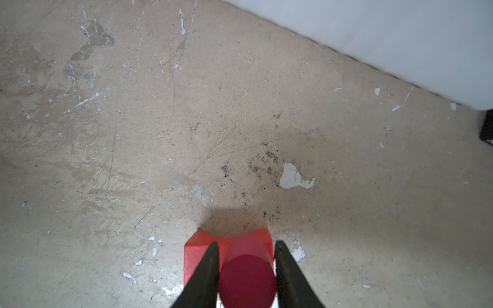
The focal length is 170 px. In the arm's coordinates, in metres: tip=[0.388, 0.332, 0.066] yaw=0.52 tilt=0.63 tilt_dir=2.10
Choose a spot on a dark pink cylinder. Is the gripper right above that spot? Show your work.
Dark pink cylinder: pixel (247, 277)
Where the gripper would land: (244, 251)
Gap right in the image ~ 0.002 m
Gap up in the image ~ -0.003 m
Image right, in the arm's axes = (cos(yaw), sin(yaw)) = (cos(0.52), sin(0.52)) = (0.868, 0.497)
Image up, in the arm's axes = (-sin(yaw), cos(yaw)) = (-0.497, 0.868)
Move = gap right * image right + gap up * image up = 0.002 * (0.868, 0.497) + (-0.003) * (-0.497, 0.868) = (0.003, -0.002) m
New position = tip + move = (0.388, 0.332) + (0.003, -0.002) = (0.391, 0.330) m
Distance to move = sqrt(0.003**2 + (-0.002)**2) = 0.004 m
Lined up (within 0.02 m)? 0.004 < 0.02, so yes
